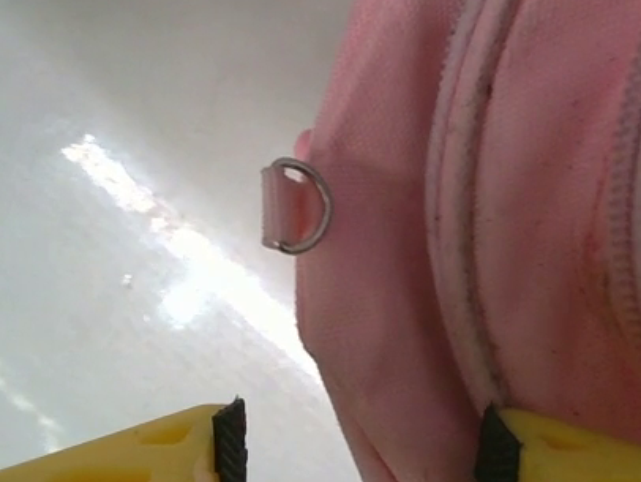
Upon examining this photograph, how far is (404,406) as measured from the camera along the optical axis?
0.099 m

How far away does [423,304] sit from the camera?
10.1 centimetres

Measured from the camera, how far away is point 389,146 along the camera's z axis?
0.096m

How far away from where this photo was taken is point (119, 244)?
0.162 metres

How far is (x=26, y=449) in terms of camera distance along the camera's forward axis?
0.188 m

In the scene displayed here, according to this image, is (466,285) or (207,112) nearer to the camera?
(466,285)

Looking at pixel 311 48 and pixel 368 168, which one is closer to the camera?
pixel 368 168

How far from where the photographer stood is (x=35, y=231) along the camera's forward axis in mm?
166

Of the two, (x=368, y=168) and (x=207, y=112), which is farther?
(x=207, y=112)

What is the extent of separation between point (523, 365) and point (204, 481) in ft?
0.183

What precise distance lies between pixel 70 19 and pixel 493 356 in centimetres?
12.2

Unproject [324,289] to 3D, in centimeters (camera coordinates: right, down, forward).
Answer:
(0.1, 0.7, 9.6)

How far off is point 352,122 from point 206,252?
2.94 inches

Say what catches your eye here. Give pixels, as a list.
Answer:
- small metal D-ring (297,206)

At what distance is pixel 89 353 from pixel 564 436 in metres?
0.133

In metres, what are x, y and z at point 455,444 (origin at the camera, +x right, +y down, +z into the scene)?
(0.022, 0.033, 0.101)

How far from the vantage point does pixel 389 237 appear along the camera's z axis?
9.8cm

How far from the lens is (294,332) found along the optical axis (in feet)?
0.519
